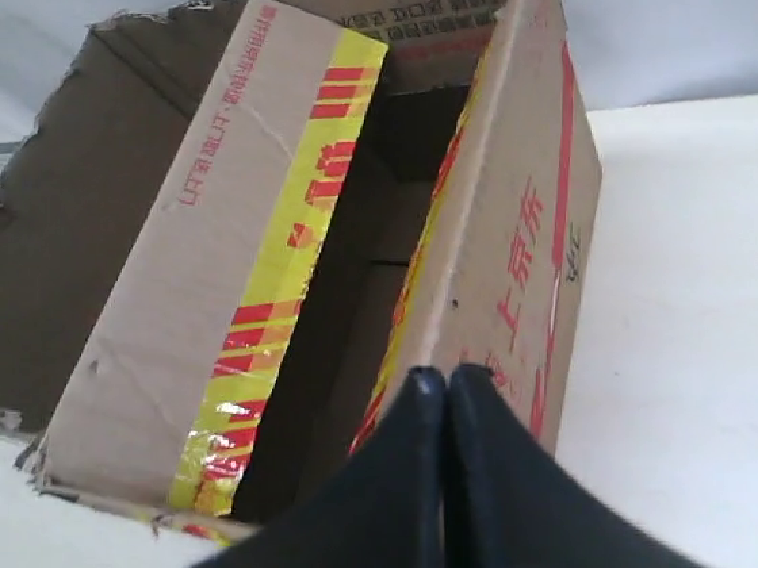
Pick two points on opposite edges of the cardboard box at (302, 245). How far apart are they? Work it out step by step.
True size ≈ 41.8 cm
Edges: (25, 301), (599, 187)
Size in pixels = √((599 - 25)² + (301 - 187)²) = 585 px
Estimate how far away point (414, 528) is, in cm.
6.5
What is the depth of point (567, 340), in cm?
41.2
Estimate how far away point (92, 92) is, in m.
0.541
